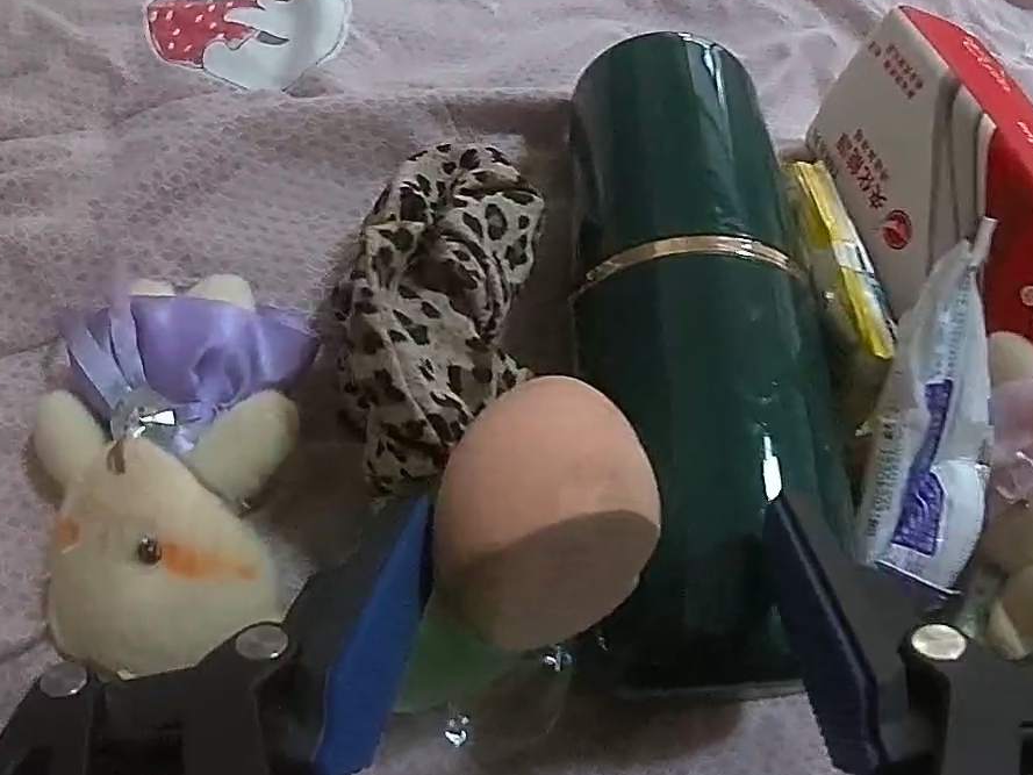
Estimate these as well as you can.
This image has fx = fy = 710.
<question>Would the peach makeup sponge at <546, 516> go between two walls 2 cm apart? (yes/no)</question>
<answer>no</answer>
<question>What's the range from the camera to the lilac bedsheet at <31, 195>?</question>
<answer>approximately 15.8 cm</answer>
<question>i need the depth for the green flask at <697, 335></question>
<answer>approximately 15.6 cm</answer>
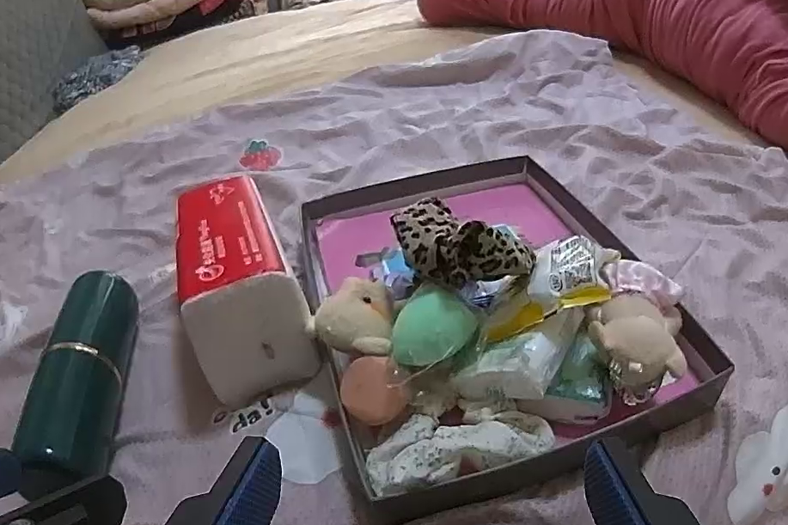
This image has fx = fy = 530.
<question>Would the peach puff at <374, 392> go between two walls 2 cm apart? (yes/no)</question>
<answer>no</answer>
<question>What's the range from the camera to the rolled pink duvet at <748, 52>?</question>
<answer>approximately 56.7 cm</answer>
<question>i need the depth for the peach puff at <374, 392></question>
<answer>approximately 28.8 cm</answer>
